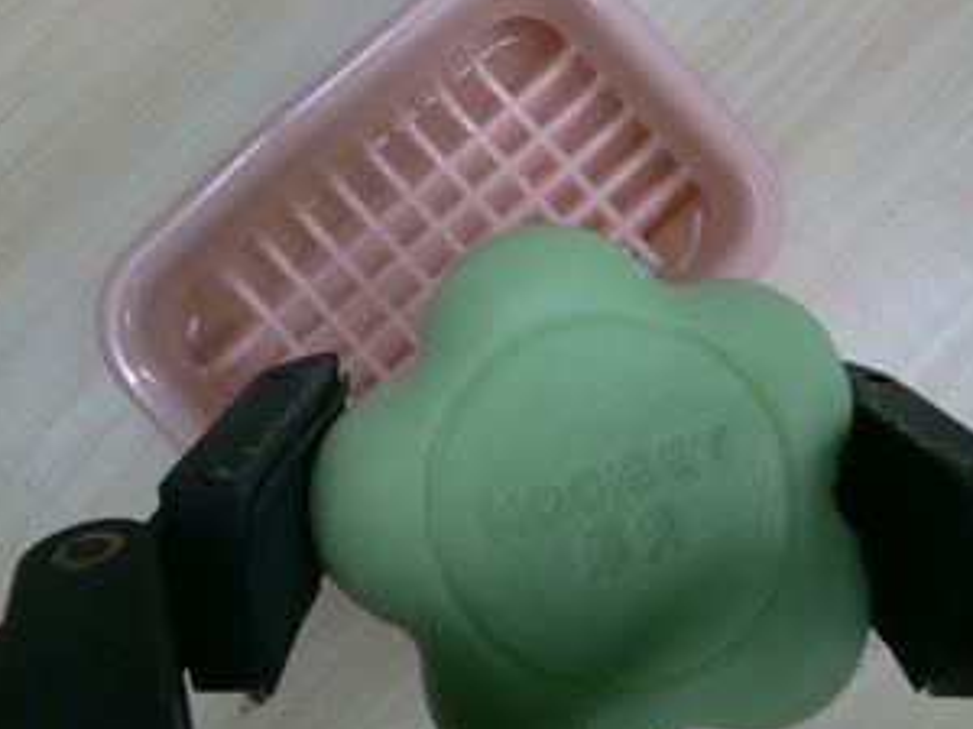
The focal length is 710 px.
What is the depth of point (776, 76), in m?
0.169
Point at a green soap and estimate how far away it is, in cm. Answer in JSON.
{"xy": [575, 516], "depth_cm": 7.4}
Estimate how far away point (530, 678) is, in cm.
7.4
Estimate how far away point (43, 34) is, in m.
0.162
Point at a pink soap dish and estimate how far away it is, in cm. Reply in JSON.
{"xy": [514, 111], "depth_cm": 16.0}
